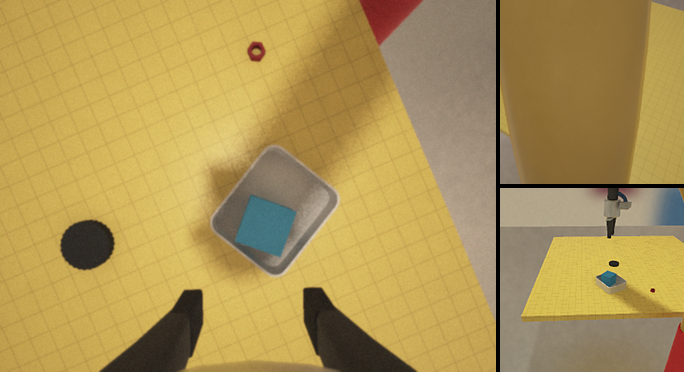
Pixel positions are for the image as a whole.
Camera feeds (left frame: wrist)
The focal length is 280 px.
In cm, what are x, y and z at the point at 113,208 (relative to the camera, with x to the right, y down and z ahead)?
(-16.7, 2.7, 34.1)

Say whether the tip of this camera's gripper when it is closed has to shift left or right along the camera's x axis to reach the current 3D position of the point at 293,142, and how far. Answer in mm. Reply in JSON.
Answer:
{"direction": "right", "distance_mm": 54}

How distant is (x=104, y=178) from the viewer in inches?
13.41

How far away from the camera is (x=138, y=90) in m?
0.34

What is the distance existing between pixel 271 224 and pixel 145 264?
0.560 feet

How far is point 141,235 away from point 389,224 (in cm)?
30.8

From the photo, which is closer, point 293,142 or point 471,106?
point 293,142

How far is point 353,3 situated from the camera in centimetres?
33.9

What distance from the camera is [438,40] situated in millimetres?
1210

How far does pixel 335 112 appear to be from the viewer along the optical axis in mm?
340

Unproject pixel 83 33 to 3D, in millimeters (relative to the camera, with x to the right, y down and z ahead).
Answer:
(-203, -188, 339)

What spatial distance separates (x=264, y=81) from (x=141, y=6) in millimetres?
177

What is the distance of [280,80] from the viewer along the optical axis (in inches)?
13.38

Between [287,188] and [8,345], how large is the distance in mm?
397

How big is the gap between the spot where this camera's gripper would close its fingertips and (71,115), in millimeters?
344

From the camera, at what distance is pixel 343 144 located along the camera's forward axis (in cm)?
34.1

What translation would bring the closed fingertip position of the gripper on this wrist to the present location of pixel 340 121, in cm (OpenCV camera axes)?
(11.2, -13.0, 22.5)

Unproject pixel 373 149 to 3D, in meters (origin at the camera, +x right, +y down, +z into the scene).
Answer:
(0.156, -0.045, 0.341)

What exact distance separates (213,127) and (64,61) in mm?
200

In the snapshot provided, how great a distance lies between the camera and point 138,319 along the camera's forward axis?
13.48 inches

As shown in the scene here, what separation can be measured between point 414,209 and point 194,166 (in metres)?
0.28

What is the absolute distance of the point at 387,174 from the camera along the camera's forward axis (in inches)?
13.43
